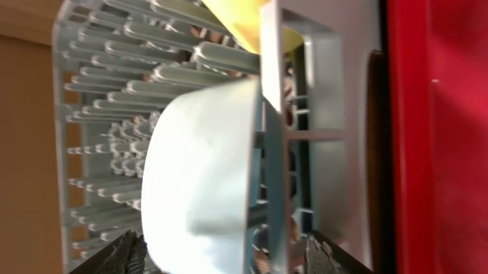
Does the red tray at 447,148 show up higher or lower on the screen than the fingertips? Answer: The red tray at 447,148 is higher in the picture.
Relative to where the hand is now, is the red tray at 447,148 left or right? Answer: Relative to the gripper, the red tray at 447,148 is on the right.
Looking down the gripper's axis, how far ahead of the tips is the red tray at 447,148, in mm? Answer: The remaining forward travel before the fingers are even with the red tray at 447,148 is 57mm.
